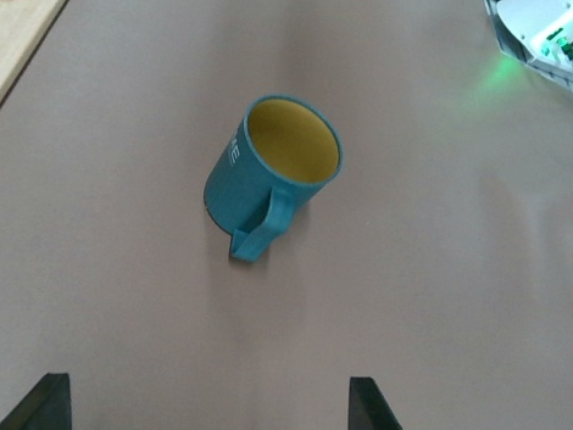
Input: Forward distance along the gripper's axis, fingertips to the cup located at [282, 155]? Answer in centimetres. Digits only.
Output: 23.9
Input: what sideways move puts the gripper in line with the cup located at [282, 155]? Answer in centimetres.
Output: right 4.4
